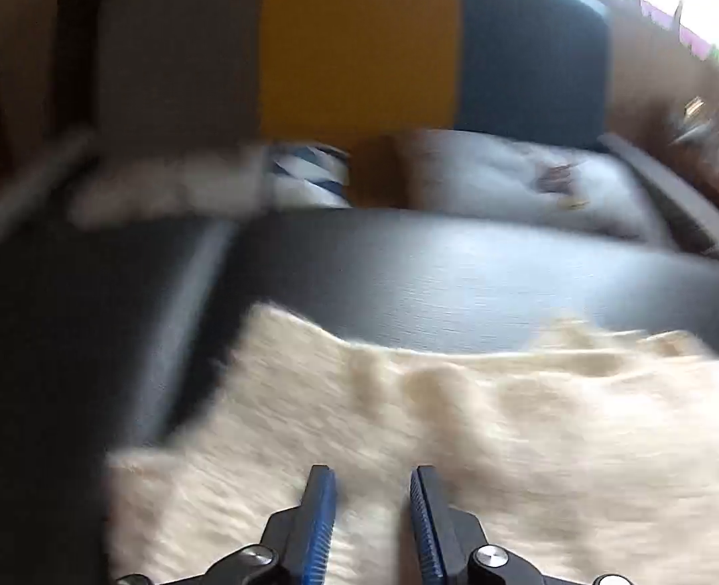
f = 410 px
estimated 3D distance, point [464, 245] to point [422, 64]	23 inches
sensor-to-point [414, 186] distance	26 inches
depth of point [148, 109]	28 inches
